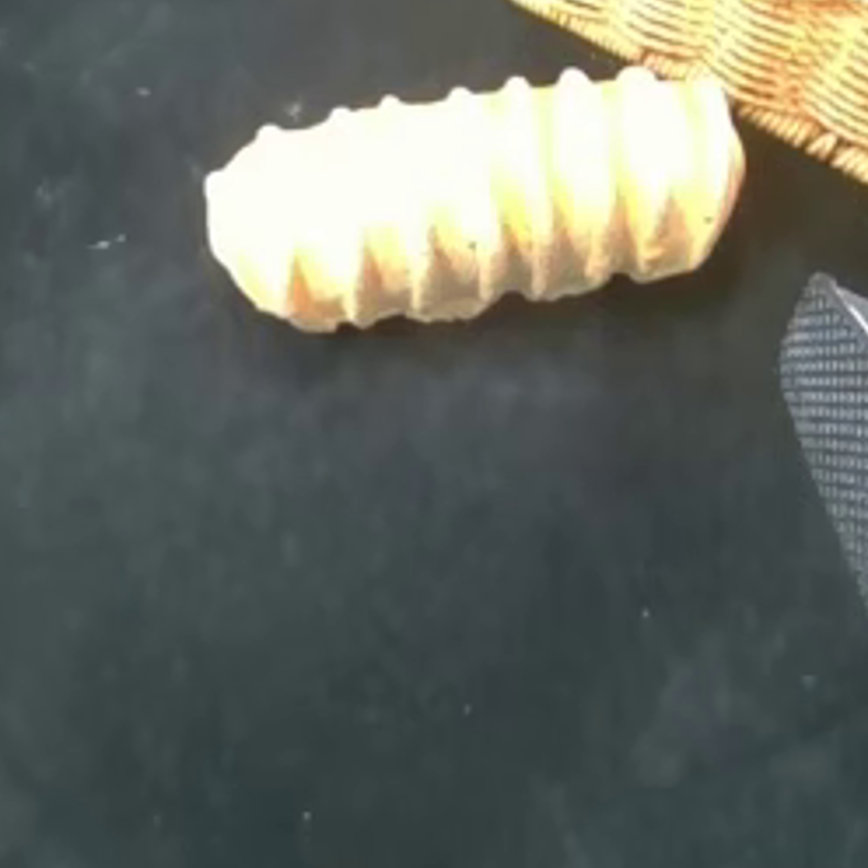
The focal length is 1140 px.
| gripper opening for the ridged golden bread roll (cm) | 5.9 |
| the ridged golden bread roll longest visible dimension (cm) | 13.9 |
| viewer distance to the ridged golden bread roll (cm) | 29.9 |
